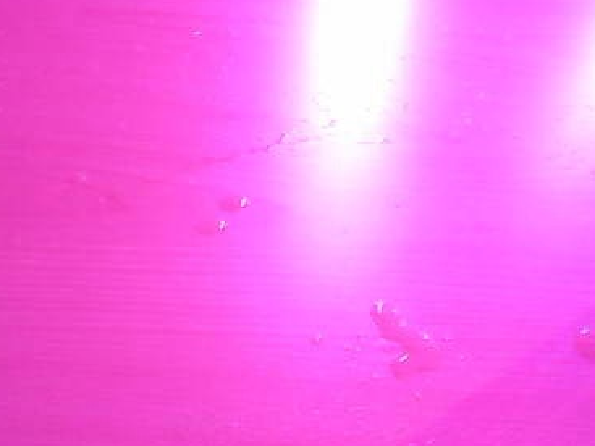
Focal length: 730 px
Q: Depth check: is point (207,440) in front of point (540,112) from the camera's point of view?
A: Yes.
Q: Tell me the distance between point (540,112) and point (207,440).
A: About 10.9in.
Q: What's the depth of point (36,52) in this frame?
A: About 17.3in.
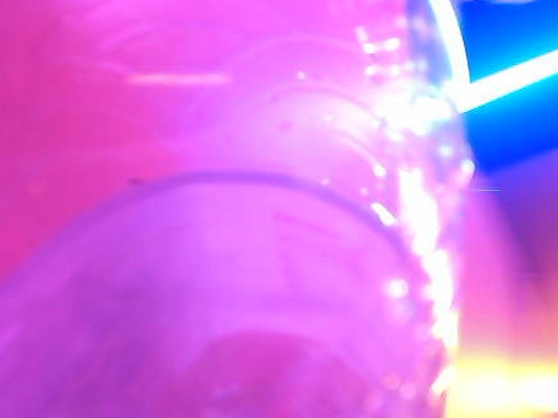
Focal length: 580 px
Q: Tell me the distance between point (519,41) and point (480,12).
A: About 3.6in.
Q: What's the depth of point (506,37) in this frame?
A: About 40.6in.
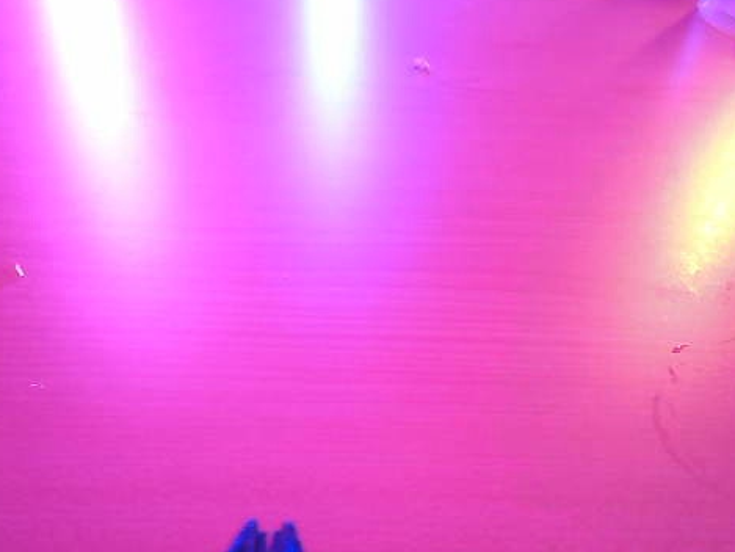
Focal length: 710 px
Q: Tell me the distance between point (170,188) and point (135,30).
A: About 8.9in.
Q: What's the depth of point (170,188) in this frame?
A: About 14.4in.
